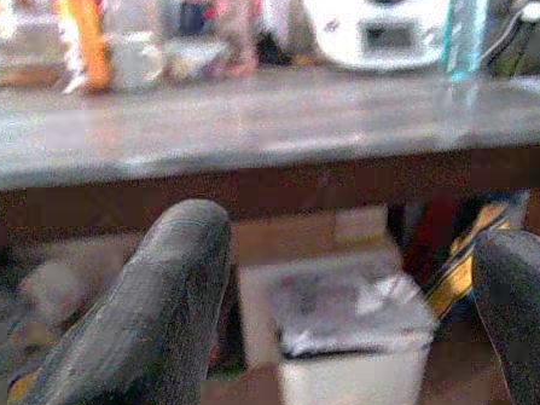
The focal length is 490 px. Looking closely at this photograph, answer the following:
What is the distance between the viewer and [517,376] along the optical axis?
0.082 m

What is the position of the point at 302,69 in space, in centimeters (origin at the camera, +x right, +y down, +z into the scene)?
(6.5, -26.1, 96.4)

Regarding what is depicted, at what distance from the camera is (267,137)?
55.1 cm

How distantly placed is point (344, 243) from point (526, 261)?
42.73 inches

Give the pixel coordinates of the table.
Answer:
[232, 142]

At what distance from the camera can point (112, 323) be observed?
65 mm

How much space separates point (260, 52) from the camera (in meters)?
1.041

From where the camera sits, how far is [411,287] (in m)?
1.039

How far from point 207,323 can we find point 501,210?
993 millimetres

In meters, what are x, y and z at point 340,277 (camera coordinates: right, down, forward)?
(0.157, 0.167, 1.089)

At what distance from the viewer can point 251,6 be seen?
1000mm

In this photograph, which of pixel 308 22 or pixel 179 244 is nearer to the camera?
pixel 179 244

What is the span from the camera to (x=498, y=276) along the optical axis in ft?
0.296

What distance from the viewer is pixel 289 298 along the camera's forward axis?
1.039 m

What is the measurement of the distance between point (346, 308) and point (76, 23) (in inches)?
27.39

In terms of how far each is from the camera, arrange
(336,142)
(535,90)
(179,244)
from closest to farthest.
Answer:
(179,244)
(336,142)
(535,90)

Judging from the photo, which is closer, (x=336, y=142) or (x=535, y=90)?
(x=336, y=142)

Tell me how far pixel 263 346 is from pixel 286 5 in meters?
0.776
